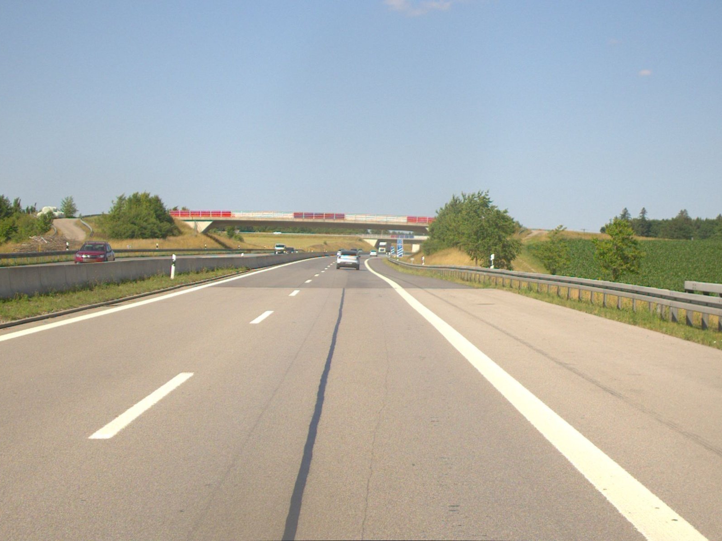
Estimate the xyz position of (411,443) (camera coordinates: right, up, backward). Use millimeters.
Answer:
(384, -1316, -11812)

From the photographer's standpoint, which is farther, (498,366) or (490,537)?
(498,366)

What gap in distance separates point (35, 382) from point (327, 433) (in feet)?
18.0

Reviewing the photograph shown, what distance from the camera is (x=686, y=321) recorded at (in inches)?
1176

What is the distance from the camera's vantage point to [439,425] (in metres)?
13.1

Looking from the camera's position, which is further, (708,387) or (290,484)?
(708,387)

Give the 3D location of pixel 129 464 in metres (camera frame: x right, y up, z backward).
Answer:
(-1.57, -1.30, -10.50)

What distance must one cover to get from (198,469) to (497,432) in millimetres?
3085

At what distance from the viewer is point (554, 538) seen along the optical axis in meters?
8.11

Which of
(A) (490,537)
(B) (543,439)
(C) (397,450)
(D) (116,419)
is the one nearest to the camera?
(A) (490,537)

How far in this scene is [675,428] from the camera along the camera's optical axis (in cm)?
1290

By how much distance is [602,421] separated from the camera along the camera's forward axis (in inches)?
530

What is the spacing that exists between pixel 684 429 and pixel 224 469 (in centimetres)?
434

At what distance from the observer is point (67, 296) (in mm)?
37206

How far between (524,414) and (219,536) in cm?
634

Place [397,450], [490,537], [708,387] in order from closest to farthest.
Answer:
1. [490,537]
2. [397,450]
3. [708,387]

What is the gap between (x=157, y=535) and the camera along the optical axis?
26.6 ft

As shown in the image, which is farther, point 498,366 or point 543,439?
point 498,366

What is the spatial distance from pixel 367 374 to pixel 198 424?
5.20m

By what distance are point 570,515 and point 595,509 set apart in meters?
0.22

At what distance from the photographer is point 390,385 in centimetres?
1656

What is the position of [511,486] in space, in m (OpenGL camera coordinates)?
(0.95, -1.35, -9.73)

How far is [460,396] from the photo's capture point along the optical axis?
15352 mm
